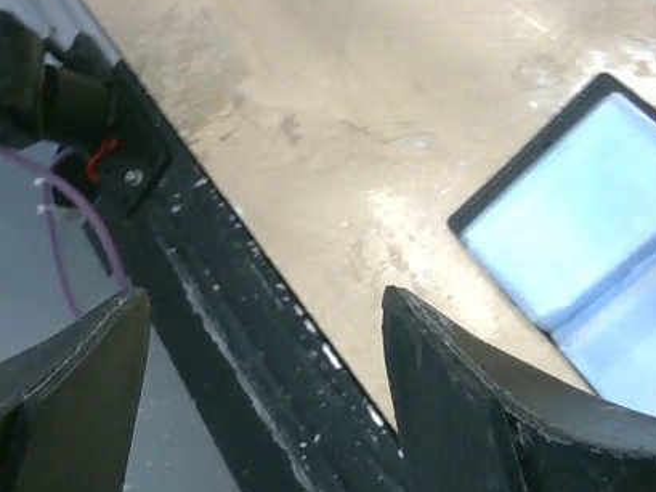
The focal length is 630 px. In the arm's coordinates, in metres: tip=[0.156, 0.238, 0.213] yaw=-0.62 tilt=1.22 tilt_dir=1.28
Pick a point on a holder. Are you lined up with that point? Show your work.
Holder: at (632, 257)
Spot straight below the gripper: (540, 332)
Gap right in the image: about 0.042 m
Gap up in the image: about 0.030 m
Image right, in the arm's axes = (cos(yaw), sin(yaw)) = (cos(-0.62), sin(-0.62)) = (0.814, -0.581)
Image up, in the arm's axes = (-sin(yaw), cos(yaw)) = (0.581, 0.814)
Move = gap right * image right + gap up * image up = 0.042 * (0.814, -0.581) + 0.030 * (0.581, 0.814) = (0.052, 0.000) m
New position = tip + move = (0.156, 0.238) + (0.052, 0.000) = (0.208, 0.238) m
Length of the move = sqrt(0.052^2 + 0.000^2) = 0.052 m
Lined up (within 0.02 m)? 0.052 >= 0.02, so no
